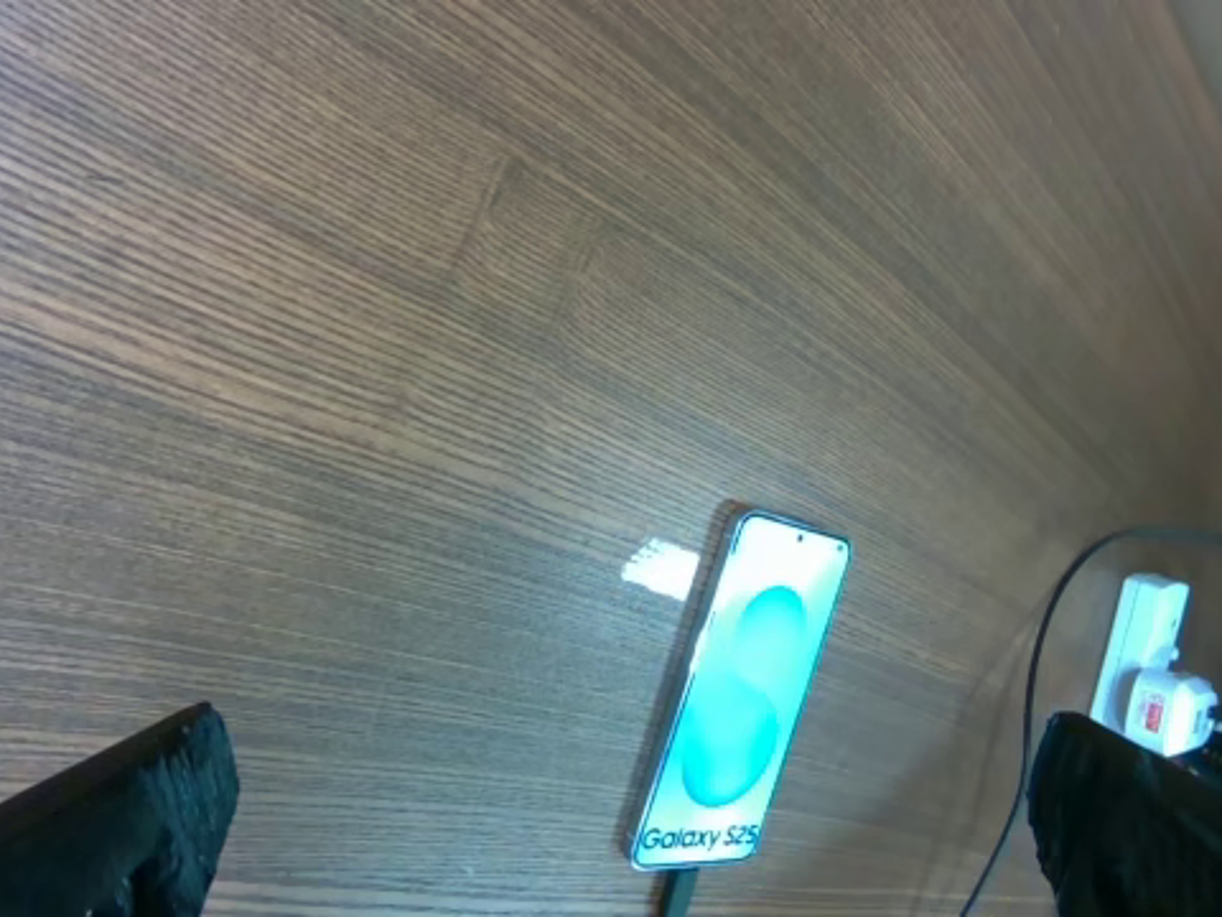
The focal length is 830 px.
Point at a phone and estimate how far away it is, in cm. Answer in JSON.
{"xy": [777, 584], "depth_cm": 33.1}
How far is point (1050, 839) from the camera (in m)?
0.092
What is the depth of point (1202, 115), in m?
0.494
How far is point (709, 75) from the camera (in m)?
0.277
